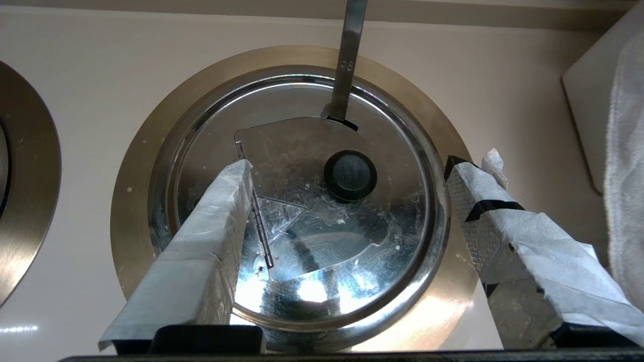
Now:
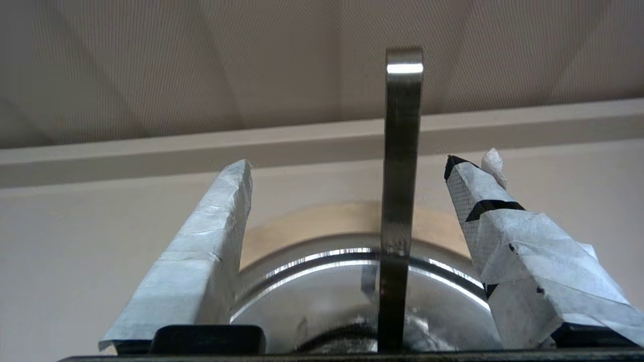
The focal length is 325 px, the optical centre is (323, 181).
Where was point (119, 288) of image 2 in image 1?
[150, 91]
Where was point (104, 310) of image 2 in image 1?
[142, 103]
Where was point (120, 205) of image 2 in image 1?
[139, 36]
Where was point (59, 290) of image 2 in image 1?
[105, 89]
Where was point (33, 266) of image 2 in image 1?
[80, 72]
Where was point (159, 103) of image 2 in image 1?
out of view
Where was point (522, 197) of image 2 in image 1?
[427, 59]
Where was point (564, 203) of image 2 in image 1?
[451, 66]
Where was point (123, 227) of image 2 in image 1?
[145, 52]
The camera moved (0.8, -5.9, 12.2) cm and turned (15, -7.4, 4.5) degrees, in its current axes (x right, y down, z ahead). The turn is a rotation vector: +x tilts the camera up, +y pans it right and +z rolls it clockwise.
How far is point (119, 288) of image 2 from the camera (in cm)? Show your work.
Match in image 1: (150, 91)
Lens distortion: small
Corrected for the turn = (150, 91) rotated by (-15, 7.4, -4.5) degrees = (202, 192)
Disparity in y = 192 - 288 = -96 px
Pixels from centre = 192 - 181 = 11 px
Depth = (focal length * move down - pixels from centre * move ahead) / disparity = (325 * (-5.9) - 11 * 12.2) / (-96) = (-1917.5 - 134.2) / (-96) = -2051.7 / (-96) = 21.4 cm
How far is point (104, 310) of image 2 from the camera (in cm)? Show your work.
Match in image 1: (142, 103)
Lens distortion: small
Corrected for the turn = (142, 103) rotated by (-15, 7.4, -4.5) degrees = (195, 203)
Disparity in y = 203 - 310 = -107 px
Pixels from centre = 203 - 181 = 22 px
Depth = (focal length * move down - pixels from centre * move ahead) / disparity = (325 * (-5.9) - 22 * 12.2) / (-107) = (-1917.5 - 268.4) / (-107) = -2185.9 / (-107) = 20.4 cm
